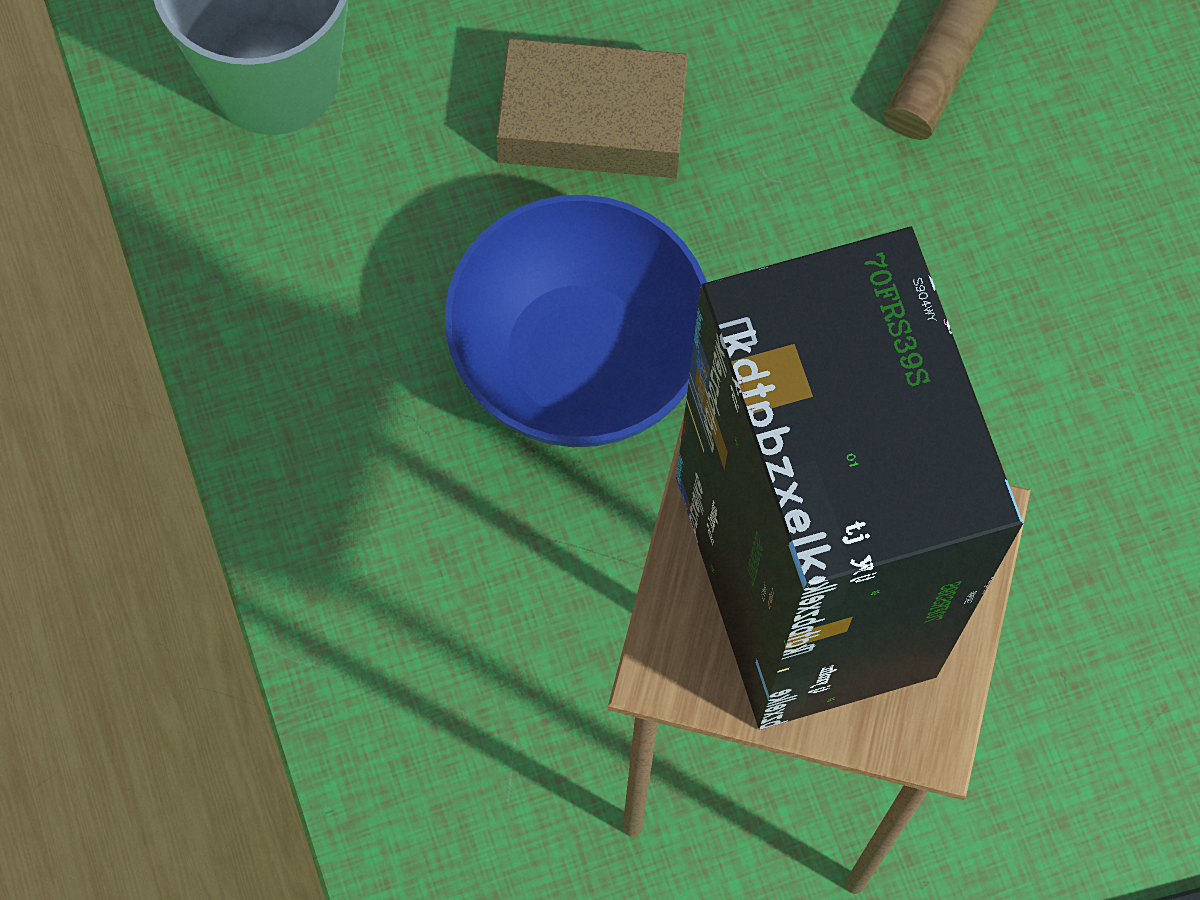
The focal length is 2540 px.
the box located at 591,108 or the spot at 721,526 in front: The spot at 721,526
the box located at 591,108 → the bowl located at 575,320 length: 10 centimetres
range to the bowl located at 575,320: 117 centimetres
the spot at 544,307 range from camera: 118 centimetres
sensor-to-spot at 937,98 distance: 119 centimetres
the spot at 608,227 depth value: 116 centimetres
